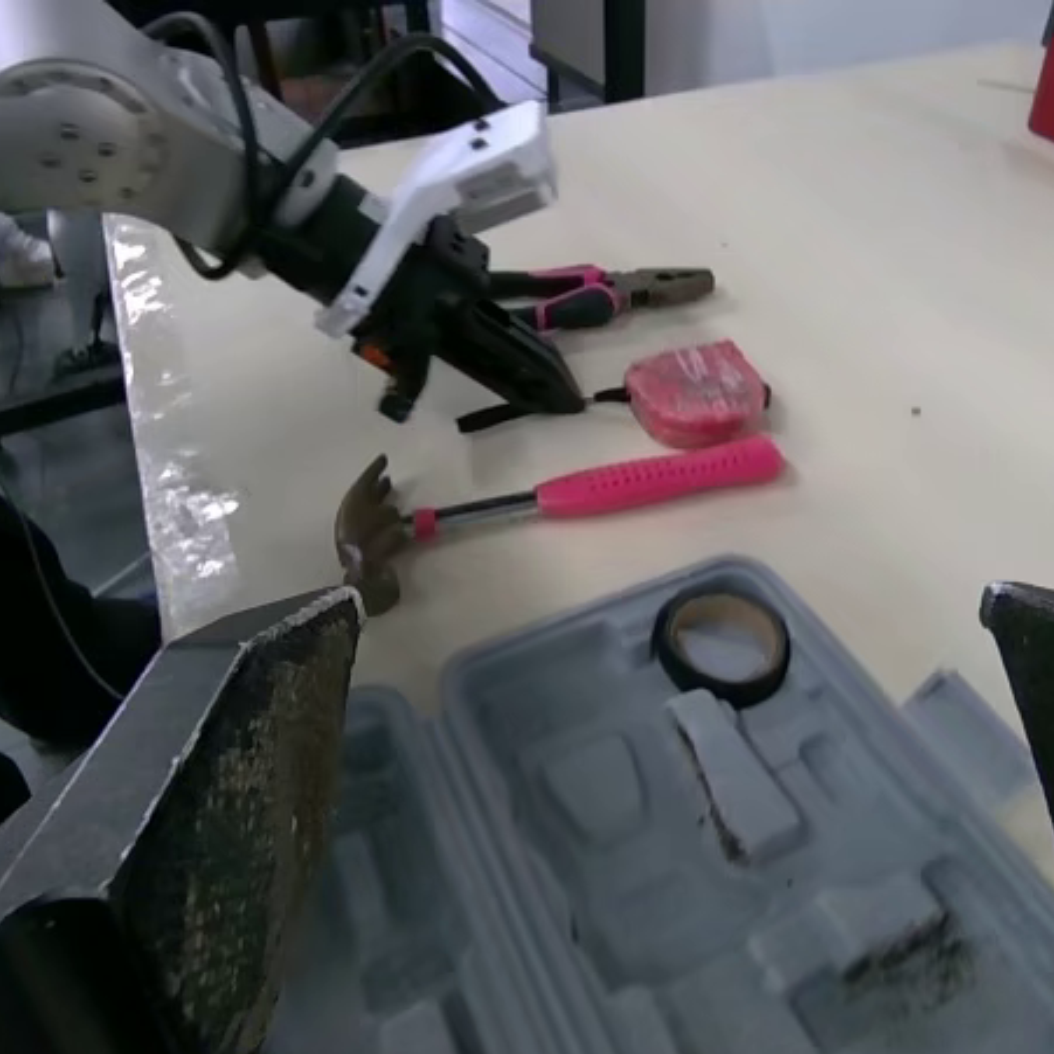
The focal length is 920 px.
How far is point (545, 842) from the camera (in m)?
0.252
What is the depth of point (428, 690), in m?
0.303
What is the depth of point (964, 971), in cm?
22.6
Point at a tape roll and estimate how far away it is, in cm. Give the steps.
Position in the image: (720, 608)
Edges: (654, 623), (788, 665)
Span in the image = sqrt((788 - 654)^2 + (665 - 623)^2) = 140 px
Real span ≈ 4.5 cm
Distance from the camera = focal length * real span / span in the image = 920 * 4.5 / 140 = 29.6 cm
